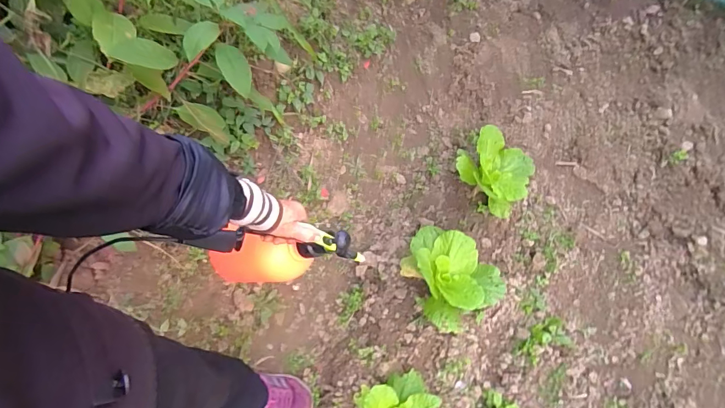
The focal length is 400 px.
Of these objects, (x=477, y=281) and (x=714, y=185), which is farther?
(x=714, y=185)

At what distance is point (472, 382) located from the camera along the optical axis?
2.863 ft

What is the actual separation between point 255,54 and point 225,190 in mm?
798

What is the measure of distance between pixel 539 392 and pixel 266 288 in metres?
0.69

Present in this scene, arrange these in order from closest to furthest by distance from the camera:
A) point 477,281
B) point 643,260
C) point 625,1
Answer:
1. point 477,281
2. point 643,260
3. point 625,1

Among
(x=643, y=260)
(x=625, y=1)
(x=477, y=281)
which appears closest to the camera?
(x=477, y=281)

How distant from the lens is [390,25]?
3.988 ft

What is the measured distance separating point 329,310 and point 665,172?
0.95 meters

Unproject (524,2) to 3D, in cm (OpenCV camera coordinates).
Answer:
(47.8, -59.5, 117.7)

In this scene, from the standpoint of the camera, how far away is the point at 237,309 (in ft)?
3.31

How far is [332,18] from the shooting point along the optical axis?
1.16 meters

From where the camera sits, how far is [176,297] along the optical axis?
3.189 feet

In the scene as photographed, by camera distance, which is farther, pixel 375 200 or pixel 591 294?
pixel 375 200

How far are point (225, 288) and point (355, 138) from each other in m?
0.55

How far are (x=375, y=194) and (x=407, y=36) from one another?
49.9cm

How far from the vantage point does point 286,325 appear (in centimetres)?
103.0

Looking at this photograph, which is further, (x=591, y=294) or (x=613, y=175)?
(x=613, y=175)

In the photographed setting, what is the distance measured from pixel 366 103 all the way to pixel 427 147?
0.757 ft

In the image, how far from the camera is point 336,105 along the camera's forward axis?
1193 millimetres

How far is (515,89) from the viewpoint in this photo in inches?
45.32

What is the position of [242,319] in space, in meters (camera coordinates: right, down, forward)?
(-0.302, 0.291, 1.006)

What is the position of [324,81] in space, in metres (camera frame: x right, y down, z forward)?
(-0.115, -0.369, 1.198)

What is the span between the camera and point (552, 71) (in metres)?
1.16
